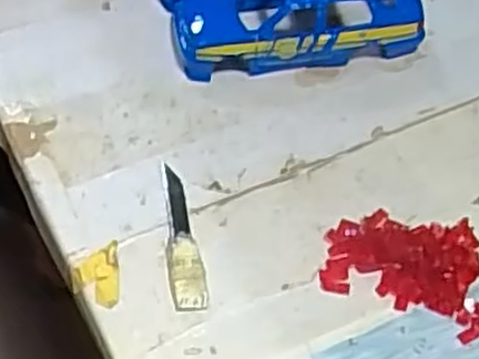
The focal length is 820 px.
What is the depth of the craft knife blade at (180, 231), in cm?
37.4
